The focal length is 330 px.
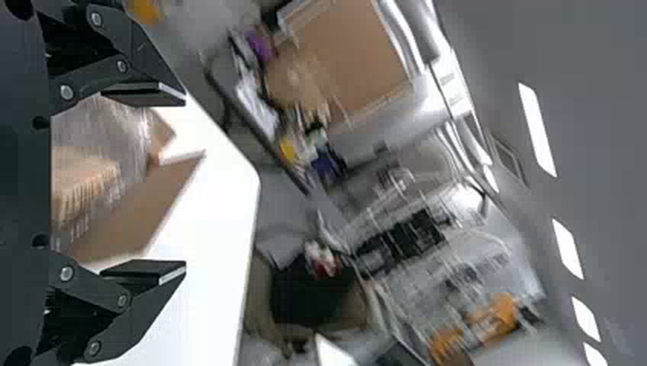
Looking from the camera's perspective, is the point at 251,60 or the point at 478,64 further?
the point at 478,64

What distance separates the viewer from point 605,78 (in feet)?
7.871

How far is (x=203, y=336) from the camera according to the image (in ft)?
1.675

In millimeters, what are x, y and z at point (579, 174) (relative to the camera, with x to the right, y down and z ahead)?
(2642, -72, 3466)

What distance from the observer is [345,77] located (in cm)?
359.5

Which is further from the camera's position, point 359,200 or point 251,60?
point 359,200

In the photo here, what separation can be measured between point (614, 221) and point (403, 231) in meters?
2.220

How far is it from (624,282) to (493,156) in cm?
247.6

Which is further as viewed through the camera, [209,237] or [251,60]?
[251,60]

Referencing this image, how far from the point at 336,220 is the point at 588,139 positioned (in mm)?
2947

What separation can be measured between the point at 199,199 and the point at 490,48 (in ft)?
13.057

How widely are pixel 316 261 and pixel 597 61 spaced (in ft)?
8.296

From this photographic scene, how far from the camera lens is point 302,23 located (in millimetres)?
3250

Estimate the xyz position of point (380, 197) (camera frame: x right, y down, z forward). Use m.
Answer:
(0.588, 0.182, 3.761)

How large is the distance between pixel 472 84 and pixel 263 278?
4450 mm

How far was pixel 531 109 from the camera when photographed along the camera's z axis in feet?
11.693

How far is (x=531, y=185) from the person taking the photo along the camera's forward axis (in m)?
4.812

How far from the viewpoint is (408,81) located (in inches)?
146.49

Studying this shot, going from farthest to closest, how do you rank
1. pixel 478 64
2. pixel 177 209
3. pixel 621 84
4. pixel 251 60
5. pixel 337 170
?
1. pixel 337 170
2. pixel 478 64
3. pixel 621 84
4. pixel 251 60
5. pixel 177 209

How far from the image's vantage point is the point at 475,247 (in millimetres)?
6015

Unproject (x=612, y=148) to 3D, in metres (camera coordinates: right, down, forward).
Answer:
(2.367, -0.274, 2.738)

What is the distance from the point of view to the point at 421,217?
3013 millimetres

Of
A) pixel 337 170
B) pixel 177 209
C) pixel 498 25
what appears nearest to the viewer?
pixel 177 209
